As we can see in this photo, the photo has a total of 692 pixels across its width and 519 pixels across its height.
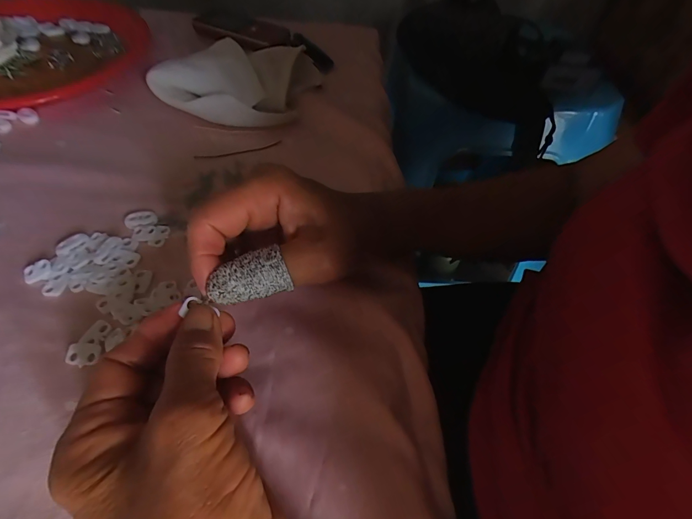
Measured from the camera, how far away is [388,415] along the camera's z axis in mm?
205

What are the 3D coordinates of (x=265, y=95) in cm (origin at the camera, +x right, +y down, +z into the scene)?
(-7.8, -16.0, 35.8)

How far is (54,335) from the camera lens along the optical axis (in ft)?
0.726

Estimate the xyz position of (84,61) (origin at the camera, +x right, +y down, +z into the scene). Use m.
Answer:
(-0.292, -0.221, 0.410)

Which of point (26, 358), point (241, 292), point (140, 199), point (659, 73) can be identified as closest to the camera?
point (241, 292)

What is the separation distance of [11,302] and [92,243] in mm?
58

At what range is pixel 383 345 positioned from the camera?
0.229m

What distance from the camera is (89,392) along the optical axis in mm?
155

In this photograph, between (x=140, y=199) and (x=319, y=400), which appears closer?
(x=319, y=400)

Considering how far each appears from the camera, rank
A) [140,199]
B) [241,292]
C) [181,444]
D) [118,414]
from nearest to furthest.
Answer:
[181,444] < [118,414] < [241,292] < [140,199]

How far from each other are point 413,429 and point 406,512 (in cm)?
4.2

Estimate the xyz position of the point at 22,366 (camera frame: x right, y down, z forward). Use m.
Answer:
(-0.184, 0.061, 0.209)

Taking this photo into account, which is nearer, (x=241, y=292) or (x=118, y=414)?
(x=118, y=414)

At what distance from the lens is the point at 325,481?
18.4cm

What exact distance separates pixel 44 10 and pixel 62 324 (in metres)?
0.432

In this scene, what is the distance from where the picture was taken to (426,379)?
23.5cm

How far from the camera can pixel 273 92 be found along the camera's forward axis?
0.362 meters

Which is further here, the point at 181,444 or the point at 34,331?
the point at 34,331

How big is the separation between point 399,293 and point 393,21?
2.177ft

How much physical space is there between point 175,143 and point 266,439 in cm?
26.7

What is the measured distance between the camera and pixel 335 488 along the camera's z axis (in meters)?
0.182

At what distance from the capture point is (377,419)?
0.666 feet

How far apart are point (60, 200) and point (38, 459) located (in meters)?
0.188
